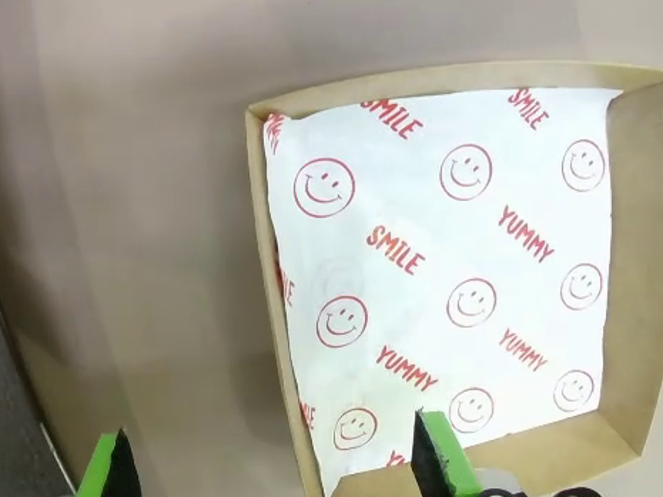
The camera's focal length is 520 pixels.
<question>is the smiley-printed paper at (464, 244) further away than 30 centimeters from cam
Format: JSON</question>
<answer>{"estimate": false}</answer>
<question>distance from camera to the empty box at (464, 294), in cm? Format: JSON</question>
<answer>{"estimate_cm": 17.3}</answer>
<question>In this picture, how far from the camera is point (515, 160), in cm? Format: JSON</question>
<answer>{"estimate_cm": 16.2}</answer>
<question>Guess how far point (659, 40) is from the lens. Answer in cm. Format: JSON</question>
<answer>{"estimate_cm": 15.9}</answer>
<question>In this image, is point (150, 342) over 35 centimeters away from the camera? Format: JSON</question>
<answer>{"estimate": false}</answer>
